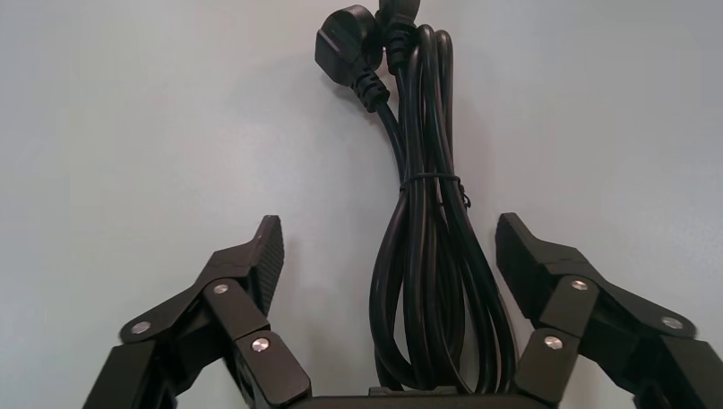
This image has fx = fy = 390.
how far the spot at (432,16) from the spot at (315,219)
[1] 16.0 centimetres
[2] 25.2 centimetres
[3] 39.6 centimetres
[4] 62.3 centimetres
1
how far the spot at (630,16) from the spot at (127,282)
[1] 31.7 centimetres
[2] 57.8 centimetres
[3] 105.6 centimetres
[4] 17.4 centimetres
1
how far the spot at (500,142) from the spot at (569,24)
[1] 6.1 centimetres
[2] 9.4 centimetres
2
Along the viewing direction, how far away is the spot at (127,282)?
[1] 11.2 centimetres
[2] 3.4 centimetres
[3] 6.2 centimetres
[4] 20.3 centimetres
4
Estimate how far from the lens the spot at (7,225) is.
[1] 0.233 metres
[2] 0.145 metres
1
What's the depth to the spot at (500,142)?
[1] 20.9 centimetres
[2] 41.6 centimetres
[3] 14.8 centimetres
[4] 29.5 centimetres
1
